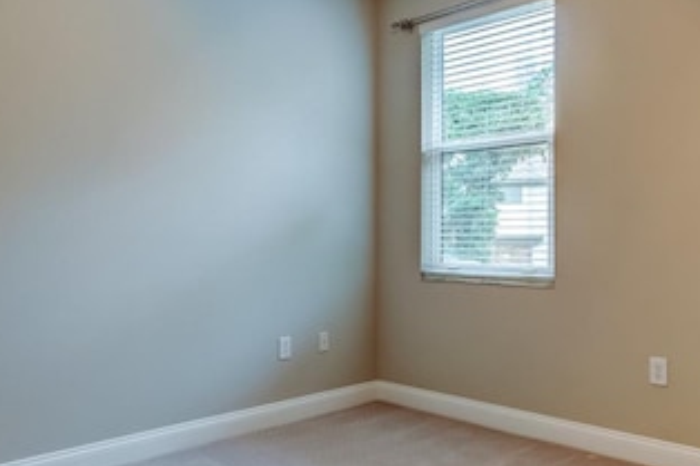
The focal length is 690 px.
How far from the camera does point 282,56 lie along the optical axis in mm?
3614

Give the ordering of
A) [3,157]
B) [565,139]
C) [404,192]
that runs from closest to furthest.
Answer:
1. [3,157]
2. [565,139]
3. [404,192]

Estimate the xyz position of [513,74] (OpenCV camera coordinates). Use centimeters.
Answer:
(83, -80, 343)

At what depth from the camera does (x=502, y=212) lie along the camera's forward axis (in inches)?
138

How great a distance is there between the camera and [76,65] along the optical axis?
2881mm

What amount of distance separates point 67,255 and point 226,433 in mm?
1151

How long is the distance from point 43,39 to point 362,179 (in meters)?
1.86

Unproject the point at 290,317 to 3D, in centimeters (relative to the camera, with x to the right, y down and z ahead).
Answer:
(-31, 45, 367)

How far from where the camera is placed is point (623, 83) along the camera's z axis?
299 cm

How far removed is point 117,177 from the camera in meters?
3.01

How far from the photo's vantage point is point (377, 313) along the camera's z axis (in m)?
4.10

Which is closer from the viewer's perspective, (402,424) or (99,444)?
(99,444)

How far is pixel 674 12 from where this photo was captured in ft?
9.26

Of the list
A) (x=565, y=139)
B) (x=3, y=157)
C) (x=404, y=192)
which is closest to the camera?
(x=3, y=157)

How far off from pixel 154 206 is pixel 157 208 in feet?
0.05

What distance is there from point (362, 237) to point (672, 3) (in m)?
2.02

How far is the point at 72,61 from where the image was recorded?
2868 millimetres

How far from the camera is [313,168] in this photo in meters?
3.78

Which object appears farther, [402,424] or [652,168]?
[402,424]

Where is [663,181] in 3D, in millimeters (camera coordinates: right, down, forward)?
(1335, -219, 2873)

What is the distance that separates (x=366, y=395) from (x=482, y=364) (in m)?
0.80

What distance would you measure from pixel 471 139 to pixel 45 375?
2.30m

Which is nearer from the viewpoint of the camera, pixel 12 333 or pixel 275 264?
pixel 12 333
